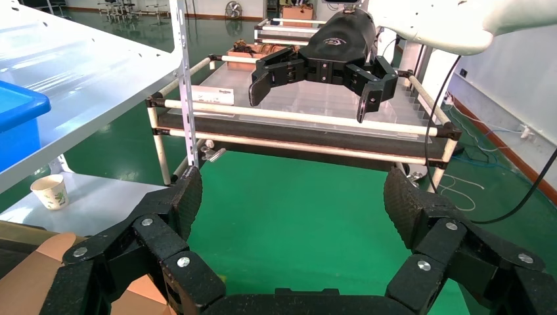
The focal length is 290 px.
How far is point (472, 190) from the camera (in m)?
2.035
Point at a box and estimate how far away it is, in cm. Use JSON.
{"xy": [23, 104], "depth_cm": 29.5}
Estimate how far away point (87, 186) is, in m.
0.880
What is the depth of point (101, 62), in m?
0.602
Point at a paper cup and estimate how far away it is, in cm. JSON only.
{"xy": [49, 186], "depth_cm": 76.7}
